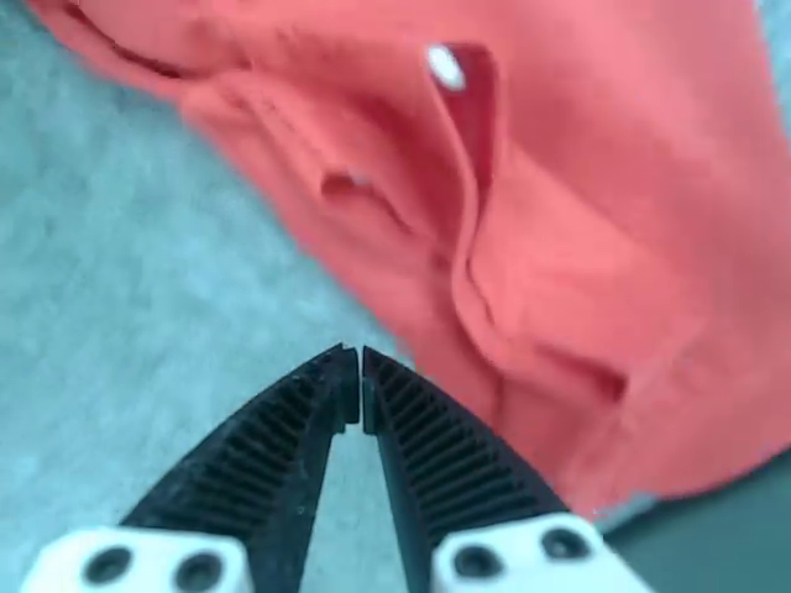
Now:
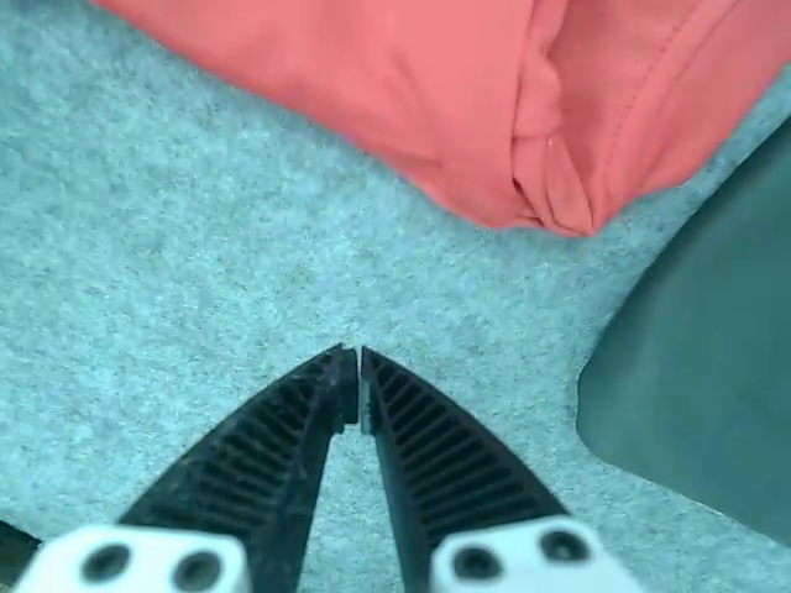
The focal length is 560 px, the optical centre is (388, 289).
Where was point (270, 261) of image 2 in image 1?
hidden
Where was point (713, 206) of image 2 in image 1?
[677, 503]
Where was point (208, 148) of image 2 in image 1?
[258, 299]
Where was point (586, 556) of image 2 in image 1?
on the gripper
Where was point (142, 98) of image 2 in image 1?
[214, 233]
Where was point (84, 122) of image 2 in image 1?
[136, 229]
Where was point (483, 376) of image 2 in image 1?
hidden
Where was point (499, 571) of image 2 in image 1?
on the gripper
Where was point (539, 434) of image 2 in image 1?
out of view
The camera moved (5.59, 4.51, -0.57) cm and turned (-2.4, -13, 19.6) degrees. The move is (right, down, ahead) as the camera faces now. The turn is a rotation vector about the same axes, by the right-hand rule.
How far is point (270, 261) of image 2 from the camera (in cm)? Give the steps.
Match in image 1: hidden, so can't triangulate
Depth ≈ 18.8 cm
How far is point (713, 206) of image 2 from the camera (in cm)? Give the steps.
Match in image 1: (677, 503)
Lens distortion: small
With the camera's turn undone = (677, 503) rotated by (2.4, 13, -19.6) degrees = (921, 362)
Disparity in x = 921 - 713 = 208 px
Pixels from centre = 921 - 388 = 533 px
Depth = (focal length * move right - pixels from centre * move ahead) / disparity = (560 * 5.59 - 533 * (-0.57)) / 208 = (3130.4 - (-303.81)) / 208 = 3434.21 / 208 = 16.5 cm
